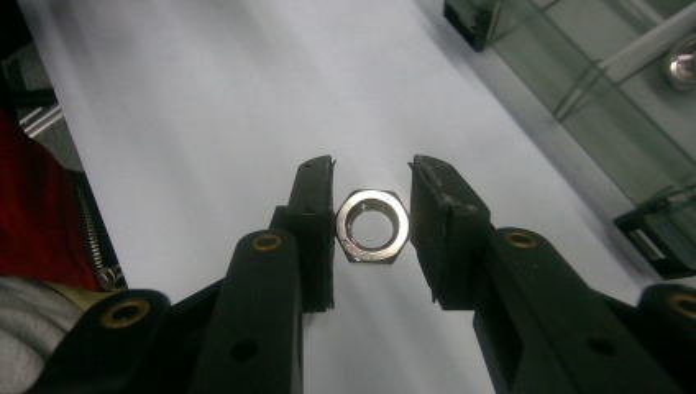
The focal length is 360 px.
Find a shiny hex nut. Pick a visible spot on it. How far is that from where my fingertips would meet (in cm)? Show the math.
Where the fingertips would meet: at (375, 217), depth ≈ 11.2 cm
Shiny hex nut: at (366, 201), depth ≈ 9.0 cm
Ahead = object depth - fingertip depth = 9.0 - 11.2 = -2.2 cm
Right of the fingertips ≈ -0.4 cm
Down from the fingertips ≈ -0.5 cm
Distance = sqrt(ahead^2 + right^2 + down^2) = sqrt((-2.2)^2 + (-0.4)^2 + (-0.5)^2) = 2.3 cm
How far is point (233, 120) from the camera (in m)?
0.186
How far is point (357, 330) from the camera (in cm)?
15.1
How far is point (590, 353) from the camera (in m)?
0.048
